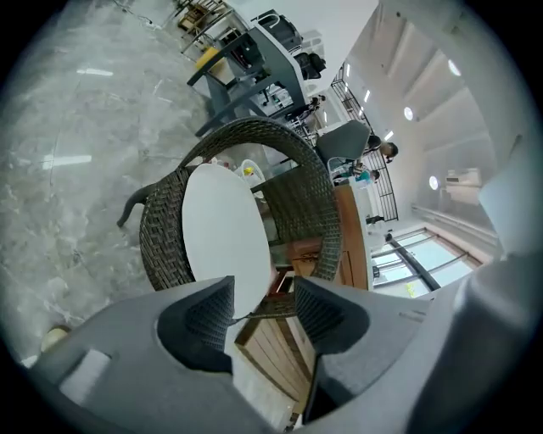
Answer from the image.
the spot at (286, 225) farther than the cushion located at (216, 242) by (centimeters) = 23.1
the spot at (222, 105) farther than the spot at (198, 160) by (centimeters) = 54.0
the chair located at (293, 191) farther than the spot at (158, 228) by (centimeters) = 29.7
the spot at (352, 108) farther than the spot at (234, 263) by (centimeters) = 423.8
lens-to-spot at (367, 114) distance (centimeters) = 421.2
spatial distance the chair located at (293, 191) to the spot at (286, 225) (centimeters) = 14.1
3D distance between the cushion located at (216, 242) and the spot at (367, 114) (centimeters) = 790.5
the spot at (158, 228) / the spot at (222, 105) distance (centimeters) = 118.4
